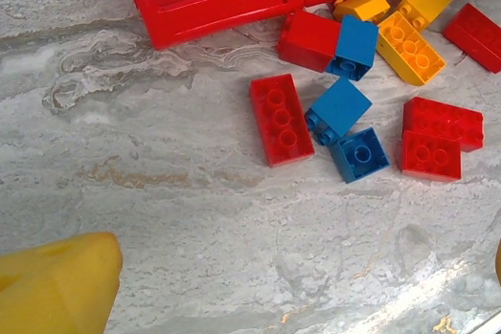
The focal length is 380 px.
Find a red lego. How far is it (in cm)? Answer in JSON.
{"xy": [474, 33], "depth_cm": 34.0}
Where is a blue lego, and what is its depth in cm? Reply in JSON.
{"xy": [342, 105], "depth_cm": 27.8}
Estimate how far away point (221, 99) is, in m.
0.292
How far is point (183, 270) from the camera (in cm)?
24.8
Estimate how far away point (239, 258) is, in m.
0.258
